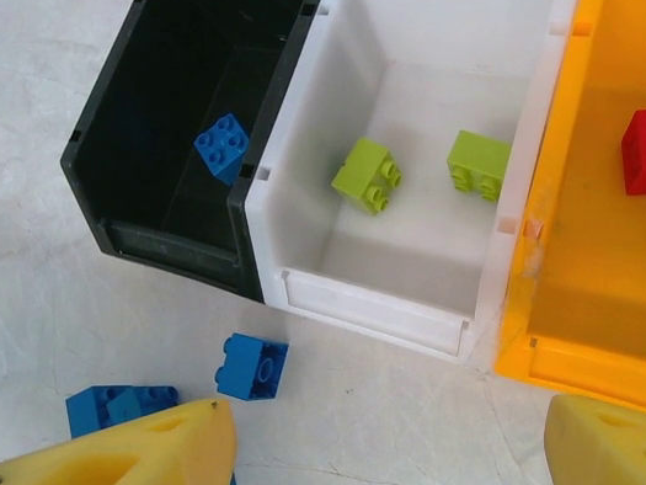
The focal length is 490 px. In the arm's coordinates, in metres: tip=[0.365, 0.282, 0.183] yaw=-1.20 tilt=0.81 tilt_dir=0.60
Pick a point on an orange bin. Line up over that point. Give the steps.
Orange bin: at (634, 362)
Where the gripper would land: (465, 409)
Offset right in the image: about 0.072 m
Offset up in the image: about 0.018 m
Image right, in the arm's axes = (cos(yaw), sin(yaw)) = (cos(-1.20), sin(-1.20)) = (0.362, -0.932)
Image up, in the arm's axes = (-sin(yaw), cos(yaw)) = (0.932, 0.362)
Move = offset right * image right + offset up * image up = 0.072 * (0.362, -0.932) + 0.018 * (0.932, 0.362) = (0.043, -0.061) m
Target = tip + move = (0.365, 0.282) + (0.043, -0.061) = (0.408, 0.221) m
Distance to move = sqrt(0.043^2 + (-0.061)^2) = 0.075 m
Already lined up (within 0.02 m)? 0.075 >= 0.02, so no
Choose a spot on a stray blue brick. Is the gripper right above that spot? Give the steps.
Stray blue brick: at (252, 366)
Where the gripper would land: (465, 409)
Offset right in the image: about -0.106 m
Offset up in the image: about 0.023 m
Image right, in the arm's axes = (cos(yaw), sin(yaw)) = (cos(-1.20), sin(-1.20)) = (0.362, -0.932)
Image up, in the arm's axes = (-sin(yaw), cos(yaw)) = (0.932, 0.362)
Move = offset right * image right + offset up * image up = -0.106 * (0.362, -0.932) + 0.023 * (0.932, 0.362) = (-0.017, 0.107) m
Target = tip + move = (0.365, 0.282) + (-0.017, 0.107) = (0.348, 0.389) m
Distance to move = sqrt((-0.017)^2 + 0.107^2) = 0.108 m
Lined up (within 0.02 m)? 0.108 >= 0.02, so no
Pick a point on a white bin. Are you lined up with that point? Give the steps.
White bin: at (374, 300)
Where the gripper would land: (465, 409)
Offset right in the image: about -0.035 m
Offset up in the image: about 0.050 m
Image right, in the arm's axes = (cos(yaw), sin(yaw)) = (cos(-1.20), sin(-1.20)) = (0.362, -0.932)
Image up, in the arm's axes = (-sin(yaw), cos(yaw)) = (0.932, 0.362)
Move = offset right * image right + offset up * image up = -0.035 * (0.362, -0.932) + 0.050 * (0.932, 0.362) = (0.034, 0.051) m
Target = tip + move = (0.365, 0.282) + (0.034, 0.051) = (0.399, 0.333) m
Distance to move = sqrt(0.034^2 + 0.051^2) = 0.061 m
Lined up (within 0.02 m)? 0.061 >= 0.02, so no
